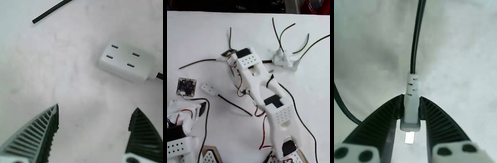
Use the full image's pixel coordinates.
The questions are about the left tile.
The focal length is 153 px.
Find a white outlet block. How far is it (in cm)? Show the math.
Location: (127, 62)
Opposite edges: (103, 51), (157, 73)
Span in pixels = √((157 − 103)² + (73 − 51)²) = 58 px
Actual span ≈ 5.9 cm
Distance = focal length × actual span / span in pixels = 153 × 5.9 / 58 = 15.6 cm
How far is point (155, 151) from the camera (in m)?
0.085
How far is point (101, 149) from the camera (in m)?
0.151
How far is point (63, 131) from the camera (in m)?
0.164
